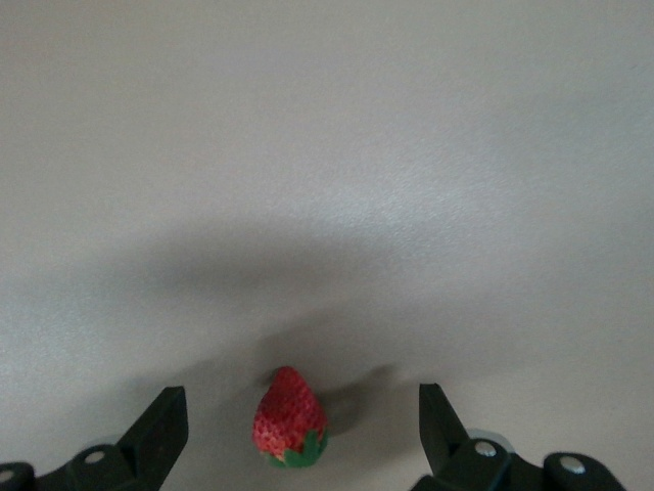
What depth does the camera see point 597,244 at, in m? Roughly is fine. around 0.18 meters
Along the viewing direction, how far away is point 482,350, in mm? around 179 millimeters
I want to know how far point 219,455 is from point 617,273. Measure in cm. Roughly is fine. around 20 centimeters
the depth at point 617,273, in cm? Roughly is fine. around 18 centimeters
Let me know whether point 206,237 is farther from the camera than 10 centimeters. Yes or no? yes
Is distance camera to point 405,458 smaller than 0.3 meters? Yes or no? yes
